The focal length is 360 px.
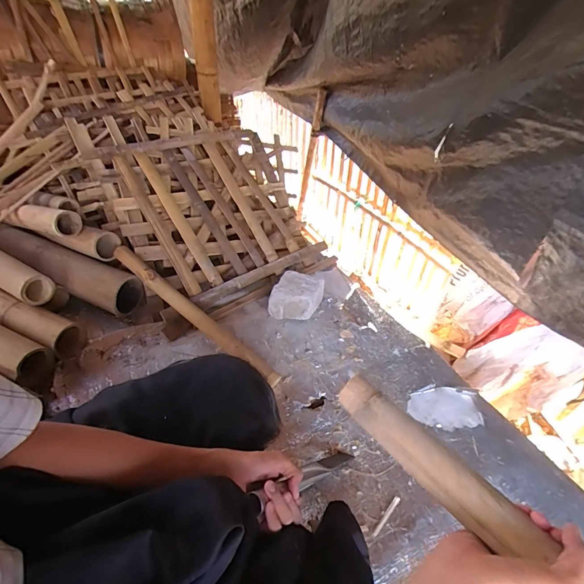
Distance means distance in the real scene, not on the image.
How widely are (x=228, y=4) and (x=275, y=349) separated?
1.842 m

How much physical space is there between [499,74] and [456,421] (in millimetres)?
991

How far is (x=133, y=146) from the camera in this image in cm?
99.9

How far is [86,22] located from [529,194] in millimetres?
1481

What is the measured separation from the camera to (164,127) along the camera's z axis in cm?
115.2

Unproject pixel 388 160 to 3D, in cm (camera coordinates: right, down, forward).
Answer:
(40.6, -54.9, 149.5)

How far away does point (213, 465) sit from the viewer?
47.6 centimetres

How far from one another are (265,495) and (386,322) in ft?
2.050

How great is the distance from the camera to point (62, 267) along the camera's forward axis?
847 millimetres

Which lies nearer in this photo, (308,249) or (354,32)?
(308,249)

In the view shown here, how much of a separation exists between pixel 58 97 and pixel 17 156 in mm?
268

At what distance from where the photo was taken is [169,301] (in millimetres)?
842

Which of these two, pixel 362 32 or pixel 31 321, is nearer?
pixel 31 321

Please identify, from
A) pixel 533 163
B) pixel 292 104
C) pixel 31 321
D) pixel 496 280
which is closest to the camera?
pixel 31 321

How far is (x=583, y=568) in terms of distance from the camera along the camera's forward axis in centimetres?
28.6

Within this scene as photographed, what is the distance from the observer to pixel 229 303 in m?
0.953

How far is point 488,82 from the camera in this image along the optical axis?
42.28 inches

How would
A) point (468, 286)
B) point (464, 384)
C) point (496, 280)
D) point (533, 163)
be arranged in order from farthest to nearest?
point (468, 286) → point (496, 280) → point (533, 163) → point (464, 384)

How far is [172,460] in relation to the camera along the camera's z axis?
0.468 metres

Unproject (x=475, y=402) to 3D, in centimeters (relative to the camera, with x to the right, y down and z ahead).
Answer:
(41.0, 24.7, 78.5)

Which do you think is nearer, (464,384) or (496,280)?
(464,384)

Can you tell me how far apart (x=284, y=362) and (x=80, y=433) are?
0.456m

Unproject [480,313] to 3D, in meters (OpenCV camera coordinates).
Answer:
(0.698, 0.081, 1.300)
